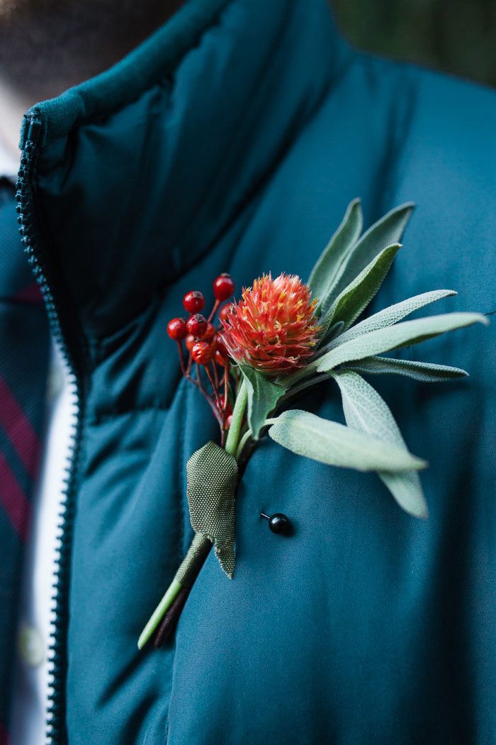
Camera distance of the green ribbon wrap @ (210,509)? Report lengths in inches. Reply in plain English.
The camera sees the green ribbon wrap @ (210,509) at a depth of 7.5 inches.
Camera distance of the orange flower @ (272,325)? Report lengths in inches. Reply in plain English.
The camera sees the orange flower @ (272,325) at a depth of 7.0 inches.
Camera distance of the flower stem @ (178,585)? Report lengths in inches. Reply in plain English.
The camera sees the flower stem @ (178,585) at a depth of 8.0 inches.
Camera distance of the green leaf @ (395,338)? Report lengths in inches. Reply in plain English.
The camera sees the green leaf @ (395,338) at a depth of 6.7 inches.
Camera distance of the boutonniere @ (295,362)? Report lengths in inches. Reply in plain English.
The camera sees the boutonniere @ (295,362) at a depth of 7.2 inches.
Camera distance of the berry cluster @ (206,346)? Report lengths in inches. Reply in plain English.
The camera sees the berry cluster @ (206,346) at a depth of 7.7 inches.
